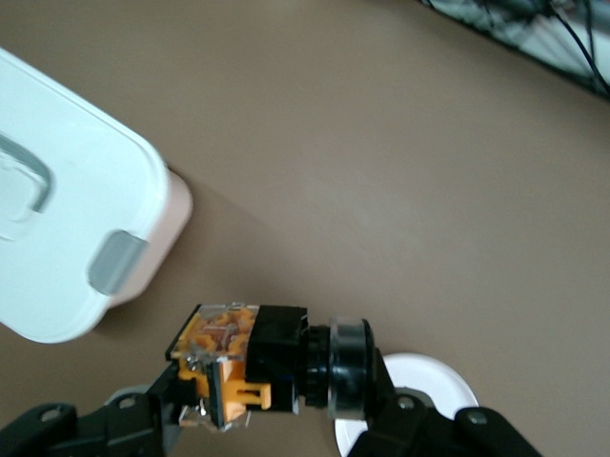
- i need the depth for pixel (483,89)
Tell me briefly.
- 49.2 centimetres.
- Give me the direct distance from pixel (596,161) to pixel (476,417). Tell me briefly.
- Somewhere around 51.8 centimetres.
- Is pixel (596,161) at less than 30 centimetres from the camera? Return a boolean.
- false
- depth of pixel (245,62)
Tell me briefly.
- Looks like 52.3 centimetres.
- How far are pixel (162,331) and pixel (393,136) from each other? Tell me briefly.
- The distance is about 41.9 centimetres.
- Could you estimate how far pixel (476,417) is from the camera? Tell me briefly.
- Approximately 10.2 centimetres.
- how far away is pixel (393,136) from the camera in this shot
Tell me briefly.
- It's roughly 50.0 centimetres from the lens.
